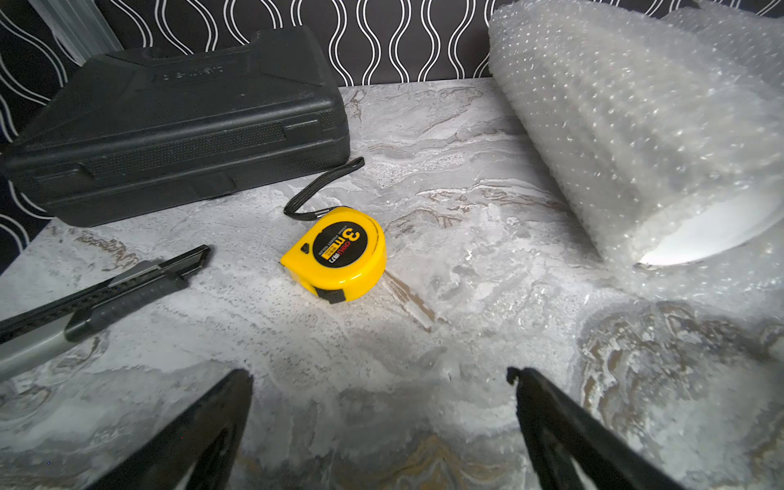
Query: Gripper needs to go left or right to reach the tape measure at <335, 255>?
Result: left
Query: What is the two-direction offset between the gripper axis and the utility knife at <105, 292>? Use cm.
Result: left: 18.1 and down: 2.2
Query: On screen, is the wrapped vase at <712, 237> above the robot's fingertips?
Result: yes
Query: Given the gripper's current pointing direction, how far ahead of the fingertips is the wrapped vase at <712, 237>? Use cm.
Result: 7.6
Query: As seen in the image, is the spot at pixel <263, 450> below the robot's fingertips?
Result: yes
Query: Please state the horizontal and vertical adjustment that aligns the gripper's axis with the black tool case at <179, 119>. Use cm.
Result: left: 16.0 and up: 6.8
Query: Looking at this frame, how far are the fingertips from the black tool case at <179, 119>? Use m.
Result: 0.239
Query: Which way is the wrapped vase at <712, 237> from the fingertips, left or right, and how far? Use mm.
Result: right: 186
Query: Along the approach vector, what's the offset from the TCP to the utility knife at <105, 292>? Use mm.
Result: 79
